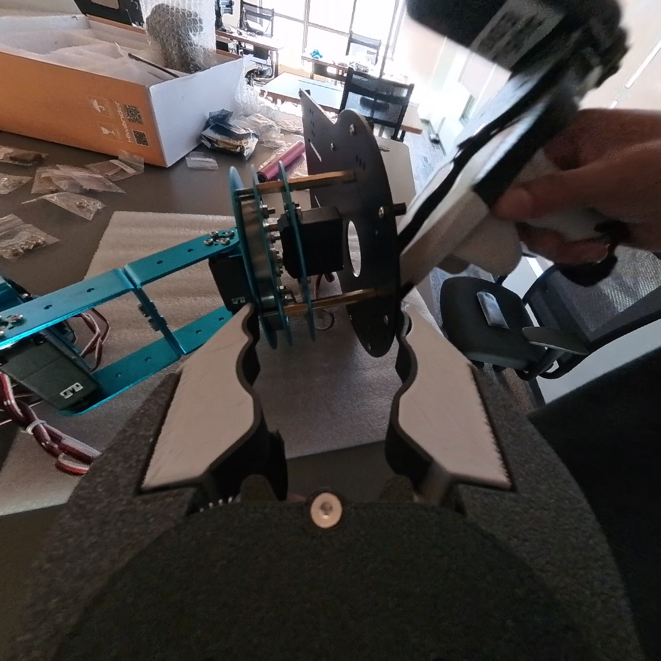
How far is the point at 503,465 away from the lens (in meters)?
0.063

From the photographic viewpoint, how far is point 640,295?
0.999 metres

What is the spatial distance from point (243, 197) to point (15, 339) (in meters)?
0.119

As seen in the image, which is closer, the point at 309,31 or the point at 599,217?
the point at 599,217

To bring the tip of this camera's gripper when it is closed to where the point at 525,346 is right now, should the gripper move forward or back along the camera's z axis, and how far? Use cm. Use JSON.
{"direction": "forward", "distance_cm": 105.2}

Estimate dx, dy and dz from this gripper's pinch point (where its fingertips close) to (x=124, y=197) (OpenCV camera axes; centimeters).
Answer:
(-24.1, -14.1, 17.1)

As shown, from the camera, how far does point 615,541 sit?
6.81 inches

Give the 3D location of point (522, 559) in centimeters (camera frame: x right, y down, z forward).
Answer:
(3.1, 3.8, 4.5)

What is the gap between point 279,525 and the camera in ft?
0.162

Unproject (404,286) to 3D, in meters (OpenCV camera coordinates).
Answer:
(0.041, -0.024, 0.153)

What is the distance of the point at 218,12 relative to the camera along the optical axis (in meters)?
3.122

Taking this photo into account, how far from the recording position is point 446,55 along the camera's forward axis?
15.049 ft

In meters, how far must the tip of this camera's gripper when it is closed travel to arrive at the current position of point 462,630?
0.128

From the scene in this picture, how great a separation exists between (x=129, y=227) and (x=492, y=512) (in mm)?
365

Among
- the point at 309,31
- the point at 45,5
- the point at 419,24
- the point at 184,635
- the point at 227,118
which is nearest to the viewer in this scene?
the point at 184,635

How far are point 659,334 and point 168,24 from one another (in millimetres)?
1811

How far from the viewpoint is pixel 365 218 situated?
153 mm

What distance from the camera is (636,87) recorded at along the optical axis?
1527 millimetres

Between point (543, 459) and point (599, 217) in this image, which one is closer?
point (543, 459)

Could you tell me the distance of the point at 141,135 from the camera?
1.140ft

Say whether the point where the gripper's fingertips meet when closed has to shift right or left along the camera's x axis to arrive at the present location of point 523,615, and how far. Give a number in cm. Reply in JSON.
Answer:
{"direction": "right", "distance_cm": 2.8}

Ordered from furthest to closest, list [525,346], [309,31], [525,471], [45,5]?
[309,31], [525,346], [45,5], [525,471]

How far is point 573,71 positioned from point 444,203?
7.1 centimetres

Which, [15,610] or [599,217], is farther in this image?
[599,217]

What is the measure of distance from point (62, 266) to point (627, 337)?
183.1 cm

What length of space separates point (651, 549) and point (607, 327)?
1.212 meters

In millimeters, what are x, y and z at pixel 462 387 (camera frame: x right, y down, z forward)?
(40, 17, 84)
